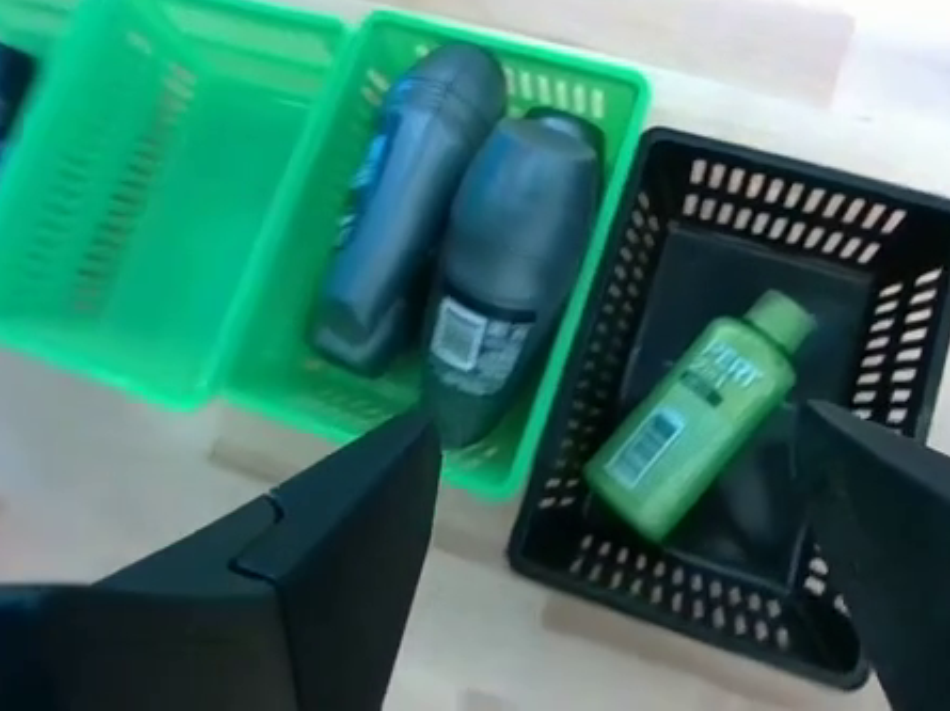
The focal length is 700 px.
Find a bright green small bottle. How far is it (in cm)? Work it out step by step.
Location: (697, 417)
Edges: (616, 512), (797, 304)
Apparent size = √((797 − 616)² + (512 − 304)²) = 276 px
Real size ≈ 9.8 cm
Depth = focal length × real size / apparent size = 700 × 9.8 / 276 = 24.9 cm
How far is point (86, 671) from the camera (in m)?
0.037
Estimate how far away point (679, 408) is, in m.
0.244
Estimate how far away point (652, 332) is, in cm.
27.6
